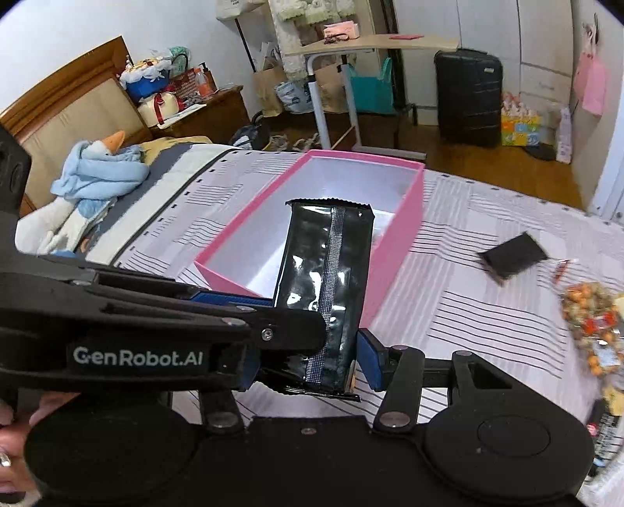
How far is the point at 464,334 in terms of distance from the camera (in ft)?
1.04

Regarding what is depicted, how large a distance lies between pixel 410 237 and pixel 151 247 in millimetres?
549

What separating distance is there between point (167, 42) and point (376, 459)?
180.8 cm

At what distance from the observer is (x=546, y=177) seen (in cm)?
106.9

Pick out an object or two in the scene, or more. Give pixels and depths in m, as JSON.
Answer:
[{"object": "rolling table", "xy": [351, 46], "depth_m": 0.748}, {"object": "pink box", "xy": [397, 249], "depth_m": 0.367}, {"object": "small black packet", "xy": [512, 259], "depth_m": 0.343}, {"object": "black suitcase", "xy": [468, 97], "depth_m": 1.127}, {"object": "blue plush goose", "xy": [97, 171], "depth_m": 0.740}]

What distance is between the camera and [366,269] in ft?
0.50

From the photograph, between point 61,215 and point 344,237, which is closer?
point 344,237

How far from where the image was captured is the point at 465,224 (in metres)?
0.43

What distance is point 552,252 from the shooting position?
1.131ft

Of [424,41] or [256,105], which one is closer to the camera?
[424,41]

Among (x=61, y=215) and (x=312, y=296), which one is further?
(x=61, y=215)

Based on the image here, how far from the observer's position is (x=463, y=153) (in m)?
1.30

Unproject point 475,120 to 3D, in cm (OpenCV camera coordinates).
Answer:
(88.1, -79.2, 120.8)

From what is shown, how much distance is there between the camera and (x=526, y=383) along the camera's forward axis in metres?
0.25

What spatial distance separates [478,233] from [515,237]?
0.211ft

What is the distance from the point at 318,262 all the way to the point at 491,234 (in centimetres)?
38.1

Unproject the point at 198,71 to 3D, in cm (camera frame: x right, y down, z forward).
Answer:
(-53.0, -96.0, 109.2)

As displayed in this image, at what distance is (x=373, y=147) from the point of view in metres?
1.36
